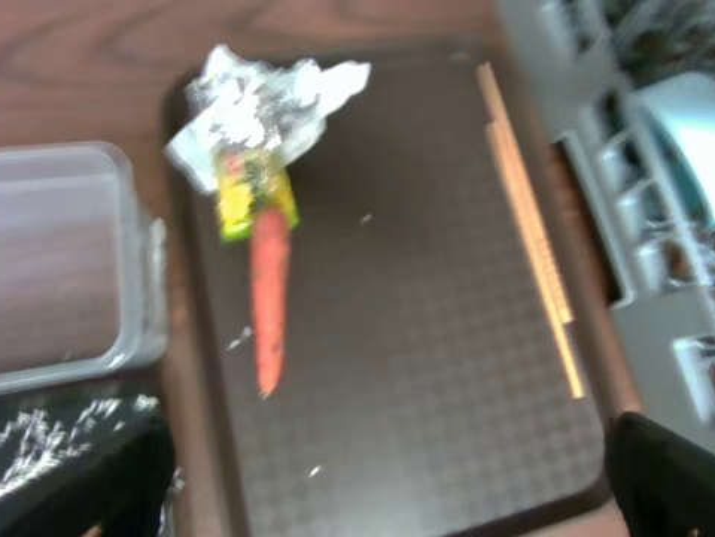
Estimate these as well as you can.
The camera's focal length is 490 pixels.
What distance separates the spot at pixel [57, 330] from the camera?
Roughly 0.359 m
Depth ordering question: the spot at pixel [51, 379] in front of the spot at pixel [425, 60] relative to the camera?
Yes
How far away does the spot at pixel [79, 491] sit from the point where this was shot?
Roughly 0.070 m
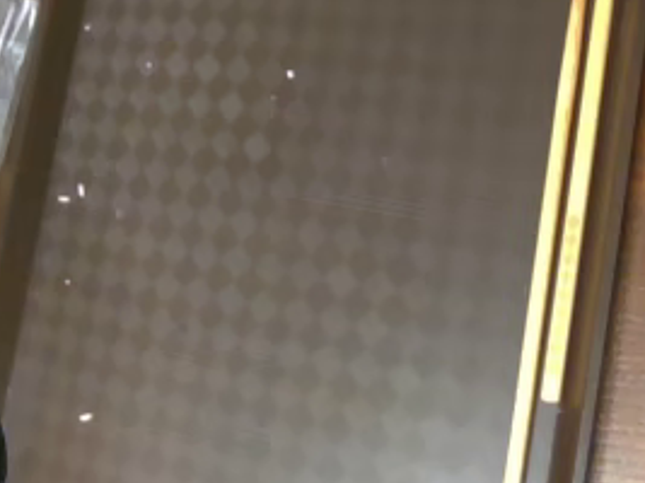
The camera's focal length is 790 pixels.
What distance separates the spot at pixel [440, 20] from the camera?
Roughly 0.332 m
Depth ordering question: the spot at pixel [1, 88] in front of the spot at pixel [600, 56] relative to the camera?
No
How far away does the spot at pixel [97, 259] sit from the point where this was shot?
Roughly 0.406 m
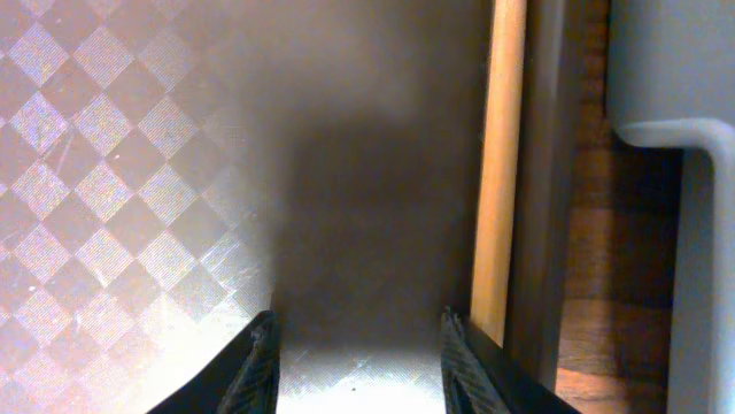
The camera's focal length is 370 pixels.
What distance separates the spot at pixel [654, 393] from the camera?
Roughly 0.097 m
How far away does the spot at pixel [401, 191] sit from the point where this was shot?
Roughly 0.096 m
